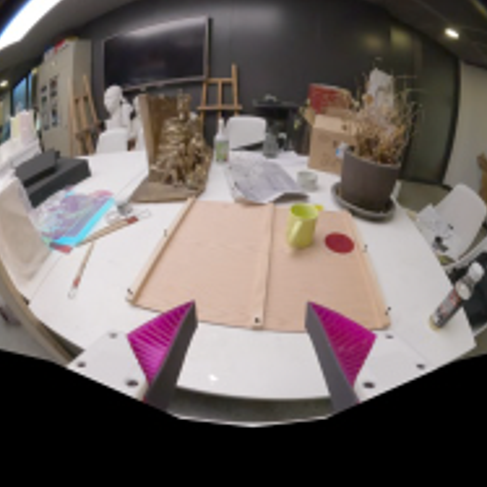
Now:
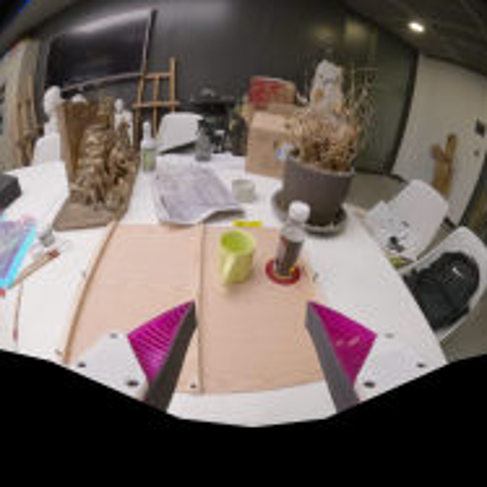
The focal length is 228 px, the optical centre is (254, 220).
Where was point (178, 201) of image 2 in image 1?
[250, 186]
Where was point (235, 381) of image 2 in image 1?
[293, 321]
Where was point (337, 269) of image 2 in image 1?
[384, 247]
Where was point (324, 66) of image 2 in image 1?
[375, 74]
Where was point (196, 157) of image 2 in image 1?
[264, 154]
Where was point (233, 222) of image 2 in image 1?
[297, 205]
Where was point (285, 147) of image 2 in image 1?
[342, 146]
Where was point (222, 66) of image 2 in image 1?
[281, 73]
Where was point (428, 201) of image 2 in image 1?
[470, 205]
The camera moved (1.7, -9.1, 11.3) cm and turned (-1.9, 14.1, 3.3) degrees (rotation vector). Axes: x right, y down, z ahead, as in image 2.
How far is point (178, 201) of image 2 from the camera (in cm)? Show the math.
Same point in image 1: (250, 186)
Lens distortion: small
With the camera's turn undone = (250, 186) rotated by (1.9, -14.1, -3.3) degrees = (190, 179)
Shift in y = 179 - 201 = -22 px
Pixels from centre = 179 - 220 = -41 px
Depth = (focal length × move down - pixels from centre × move ahead) / shift = (228 × (-9.1) - (-41) × 11.3) / (-22) = (-2074.8 - (-463.3)) / (-22) = -1611.5 / (-22) = 73.2 cm
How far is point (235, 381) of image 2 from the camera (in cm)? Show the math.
Same point in image 1: (293, 321)
Lens distortion: too large to triangulate
Depth by eye ≈ 31.6 cm
